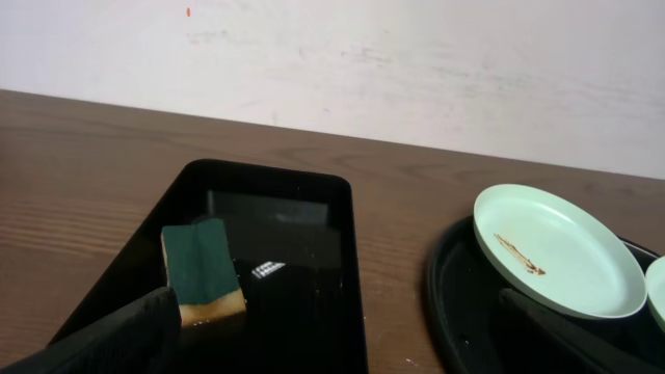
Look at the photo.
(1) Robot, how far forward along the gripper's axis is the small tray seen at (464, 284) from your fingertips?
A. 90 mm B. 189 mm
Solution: B
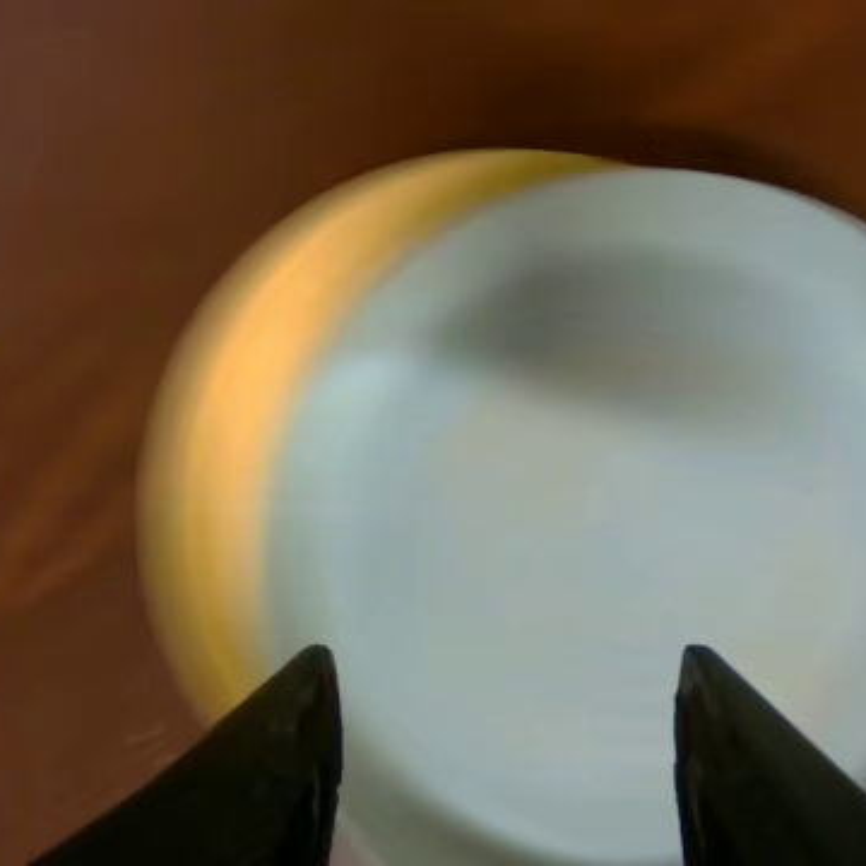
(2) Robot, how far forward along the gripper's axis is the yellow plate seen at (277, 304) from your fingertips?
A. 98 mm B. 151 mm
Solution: B
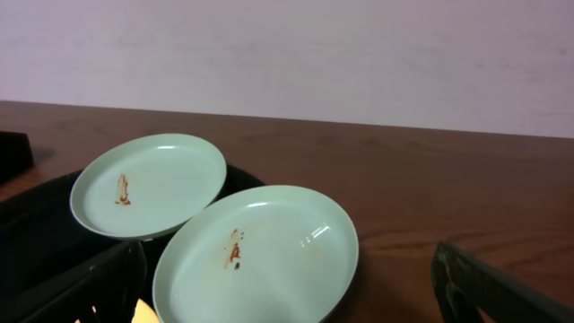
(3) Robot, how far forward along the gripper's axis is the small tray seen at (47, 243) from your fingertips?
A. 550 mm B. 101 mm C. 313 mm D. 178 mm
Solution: D
